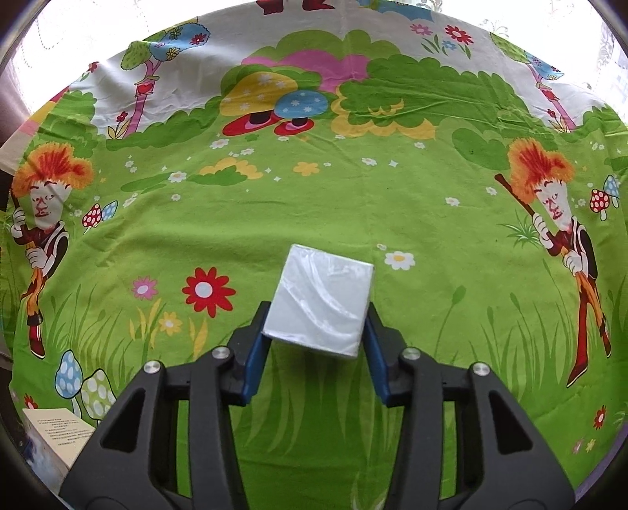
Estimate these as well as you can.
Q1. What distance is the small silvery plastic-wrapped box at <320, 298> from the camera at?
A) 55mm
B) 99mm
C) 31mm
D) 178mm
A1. B) 99mm

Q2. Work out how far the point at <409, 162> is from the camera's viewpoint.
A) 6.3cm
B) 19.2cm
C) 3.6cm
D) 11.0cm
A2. B) 19.2cm

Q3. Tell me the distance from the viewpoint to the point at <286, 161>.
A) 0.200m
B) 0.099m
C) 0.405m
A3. A) 0.200m

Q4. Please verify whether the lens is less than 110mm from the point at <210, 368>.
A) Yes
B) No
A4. A) Yes

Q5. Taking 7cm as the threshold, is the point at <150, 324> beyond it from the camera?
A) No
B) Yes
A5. B) Yes

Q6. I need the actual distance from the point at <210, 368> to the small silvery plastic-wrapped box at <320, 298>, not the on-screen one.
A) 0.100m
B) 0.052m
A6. B) 0.052m

